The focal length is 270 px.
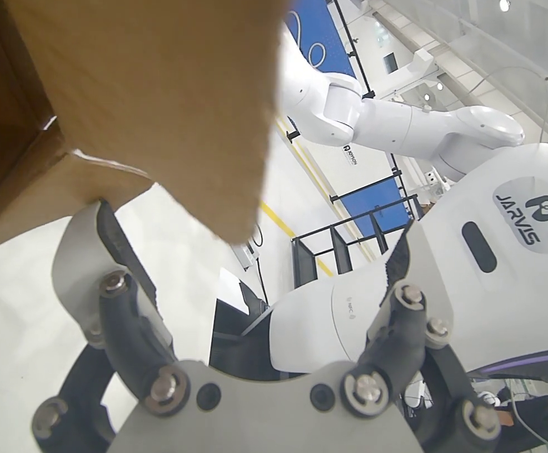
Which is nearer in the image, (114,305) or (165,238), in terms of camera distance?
(114,305)

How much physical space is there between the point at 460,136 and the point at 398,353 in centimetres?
52.5

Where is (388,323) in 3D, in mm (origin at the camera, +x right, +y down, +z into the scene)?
(33, 28, 78)

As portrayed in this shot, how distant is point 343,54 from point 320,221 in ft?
6.302

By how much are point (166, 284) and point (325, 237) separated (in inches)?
109.76

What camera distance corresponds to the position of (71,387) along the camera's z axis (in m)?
0.071

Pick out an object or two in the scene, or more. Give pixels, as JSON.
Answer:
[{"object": "carton", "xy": [142, 49]}]

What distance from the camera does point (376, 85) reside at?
16.277ft

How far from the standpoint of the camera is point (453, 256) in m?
0.350

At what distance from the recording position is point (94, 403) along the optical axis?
73 mm

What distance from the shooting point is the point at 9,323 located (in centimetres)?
21.8

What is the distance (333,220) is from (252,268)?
240.3cm

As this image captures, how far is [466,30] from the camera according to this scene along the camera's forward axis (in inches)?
159.56

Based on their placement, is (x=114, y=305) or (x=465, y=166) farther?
(x=465, y=166)

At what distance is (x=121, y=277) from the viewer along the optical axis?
8.0cm

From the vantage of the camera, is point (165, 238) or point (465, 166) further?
point (465, 166)

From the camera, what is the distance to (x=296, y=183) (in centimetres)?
314.4

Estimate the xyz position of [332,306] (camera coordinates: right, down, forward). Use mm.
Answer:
(109, 151, 512)
